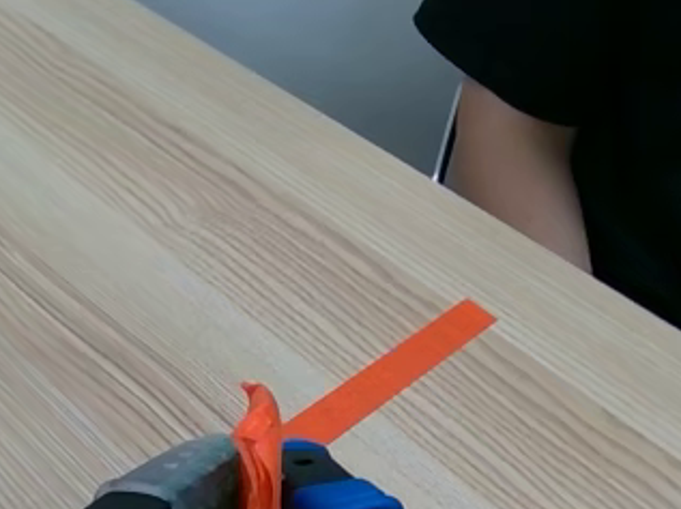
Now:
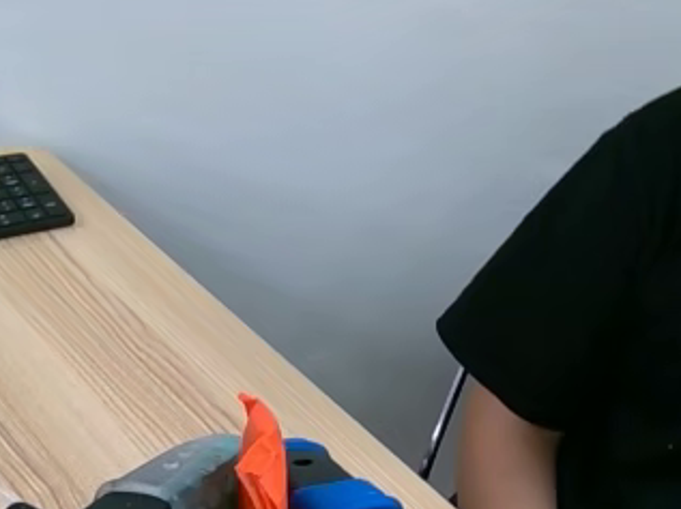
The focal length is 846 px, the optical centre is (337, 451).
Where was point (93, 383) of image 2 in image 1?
[4, 110]
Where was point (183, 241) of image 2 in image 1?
out of view
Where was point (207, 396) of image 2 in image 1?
[148, 111]
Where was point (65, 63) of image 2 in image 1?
out of view
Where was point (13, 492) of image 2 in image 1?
out of view
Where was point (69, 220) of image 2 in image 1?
out of view
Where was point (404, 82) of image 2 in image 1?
out of view
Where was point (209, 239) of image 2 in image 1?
out of view
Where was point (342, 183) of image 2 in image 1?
out of view
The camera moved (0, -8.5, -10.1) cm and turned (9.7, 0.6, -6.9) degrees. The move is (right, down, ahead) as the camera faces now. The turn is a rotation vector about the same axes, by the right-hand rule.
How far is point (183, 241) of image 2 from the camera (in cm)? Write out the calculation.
Same point in image 1: out of view, so can't triangulate
Estimated depth: about 90.9 cm
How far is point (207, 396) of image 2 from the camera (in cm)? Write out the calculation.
Same point in image 1: (148, 111)
Lens distortion: small
Without the rotation = (148, 111) rotated by (-9.7, -0.6, 6.9) degrees = (181, 248)
Shift in y = 248 - 396 = -148 px
Pixels from centre = 248 - 451 = -203 px
Depth = (focal length * move down - pixels from centre * move ahead) / shift = (846 * (-8.5) - (-203) * (-10.1)) / (-148) = (-7191 - 2050.3) / (-148) = -9241.3 / (-148) = 62.4 cm
